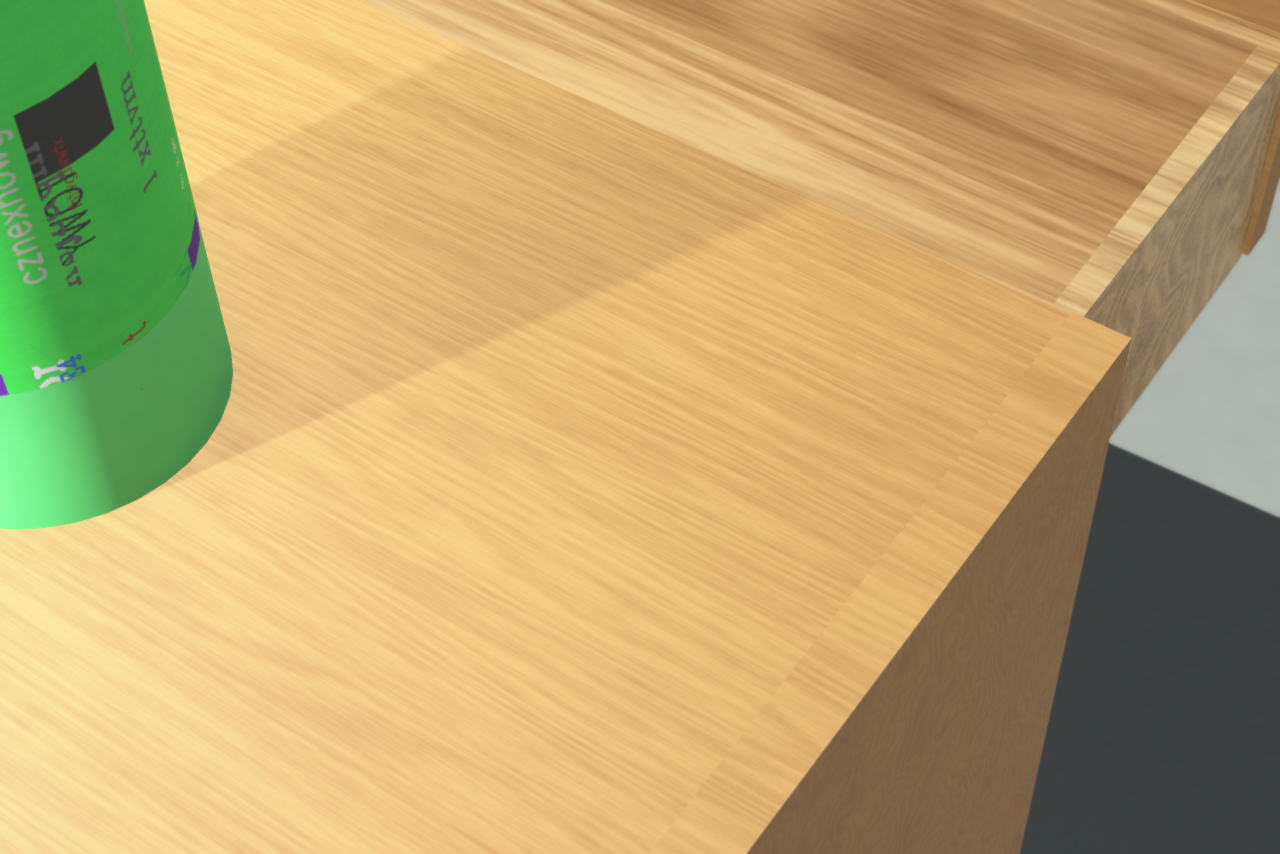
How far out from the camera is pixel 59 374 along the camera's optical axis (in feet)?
1.319

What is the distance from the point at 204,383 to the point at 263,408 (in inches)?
0.69

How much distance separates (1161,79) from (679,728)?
29.5 cm

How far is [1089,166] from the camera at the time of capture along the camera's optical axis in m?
0.641

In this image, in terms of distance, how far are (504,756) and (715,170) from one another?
6.50 inches

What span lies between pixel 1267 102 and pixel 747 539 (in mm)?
242

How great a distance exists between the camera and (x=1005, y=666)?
1.622ft

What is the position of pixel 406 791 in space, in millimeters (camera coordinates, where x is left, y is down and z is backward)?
(43, 67, -389)

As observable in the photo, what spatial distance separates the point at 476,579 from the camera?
1.379ft

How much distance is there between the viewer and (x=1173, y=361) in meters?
2.239

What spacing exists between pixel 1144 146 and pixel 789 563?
0.259 m

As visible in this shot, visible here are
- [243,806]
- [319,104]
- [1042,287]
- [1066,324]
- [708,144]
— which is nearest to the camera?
[243,806]

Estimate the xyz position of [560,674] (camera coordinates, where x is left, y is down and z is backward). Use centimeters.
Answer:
(1.5, 4.7, -40.5)

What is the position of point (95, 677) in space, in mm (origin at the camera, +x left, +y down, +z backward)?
(104, 48, -407)

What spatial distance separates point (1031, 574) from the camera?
0.475 m

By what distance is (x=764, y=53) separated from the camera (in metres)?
0.693

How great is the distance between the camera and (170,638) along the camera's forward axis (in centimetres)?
41.3

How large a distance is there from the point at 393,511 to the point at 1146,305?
231mm

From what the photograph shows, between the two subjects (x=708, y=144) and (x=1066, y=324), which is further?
(x=708, y=144)

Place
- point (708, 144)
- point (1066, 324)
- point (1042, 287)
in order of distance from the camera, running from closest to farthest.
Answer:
point (1066, 324) → point (1042, 287) → point (708, 144)

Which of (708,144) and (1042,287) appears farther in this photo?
(708,144)

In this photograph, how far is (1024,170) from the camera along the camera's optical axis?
65.8cm
